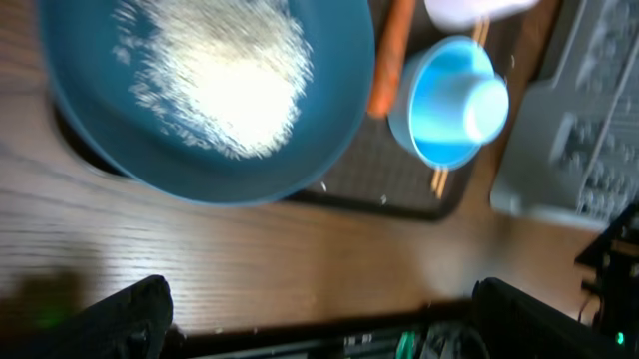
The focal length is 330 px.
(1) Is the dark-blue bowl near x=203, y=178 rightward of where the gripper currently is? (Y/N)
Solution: N
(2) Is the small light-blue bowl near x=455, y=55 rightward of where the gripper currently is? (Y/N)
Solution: Y
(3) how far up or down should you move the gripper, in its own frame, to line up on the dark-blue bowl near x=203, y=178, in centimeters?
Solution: Down: 3.2 cm
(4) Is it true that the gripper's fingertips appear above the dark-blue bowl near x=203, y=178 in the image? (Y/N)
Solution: N
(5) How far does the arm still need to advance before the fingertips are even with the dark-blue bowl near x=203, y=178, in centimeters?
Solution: About 14.6 cm
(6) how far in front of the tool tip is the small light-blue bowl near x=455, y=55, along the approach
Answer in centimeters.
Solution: About 25.6 cm
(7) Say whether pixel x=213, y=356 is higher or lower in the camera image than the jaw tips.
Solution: Lower
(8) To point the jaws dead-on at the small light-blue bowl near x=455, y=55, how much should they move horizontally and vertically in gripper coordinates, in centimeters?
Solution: Right: 12.7 cm, up: 4.4 cm
